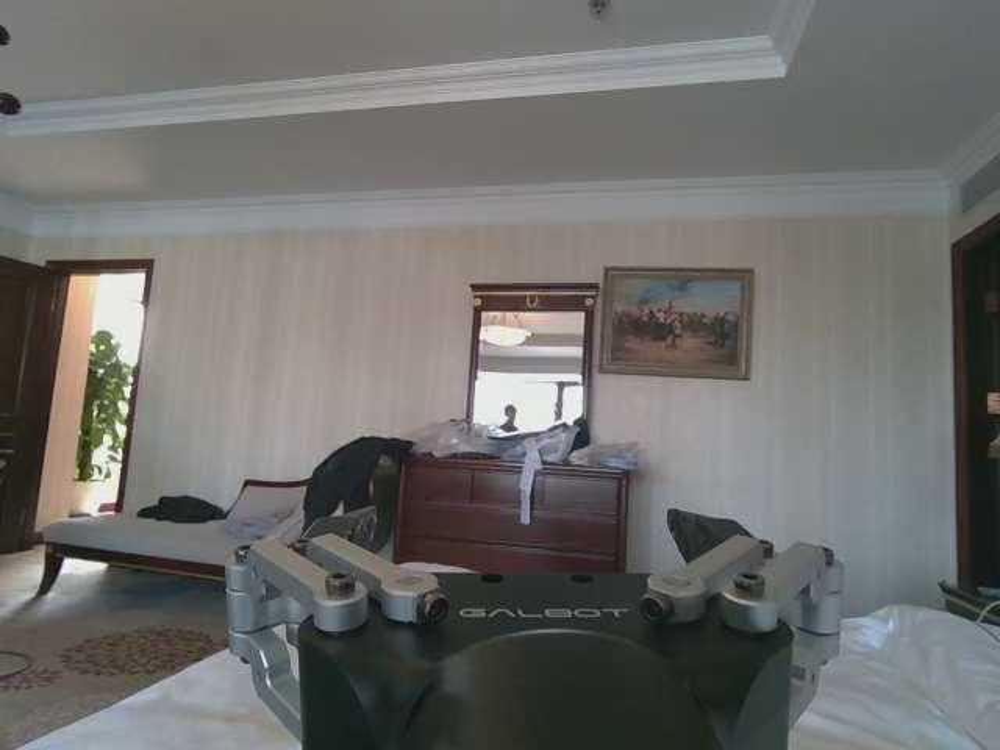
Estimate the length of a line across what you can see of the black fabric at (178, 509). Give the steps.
Real span ≈ 46.2 cm
Edge pixels: (141, 509), (221, 509)
Span in the image = 221 − 141 = 80 px
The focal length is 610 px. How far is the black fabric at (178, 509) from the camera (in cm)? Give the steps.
Distance = focal length × real span ÷ span in the image = 610 × 46.2 ÷ 80 = 352.3 cm
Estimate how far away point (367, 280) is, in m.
3.860
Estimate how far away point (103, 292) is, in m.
4.901
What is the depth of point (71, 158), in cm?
357.8
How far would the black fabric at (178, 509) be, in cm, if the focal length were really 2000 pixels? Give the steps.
Distance = focal length × real span ÷ span in the image = 2000 × 46.2 ÷ 80 = 1155.0 cm
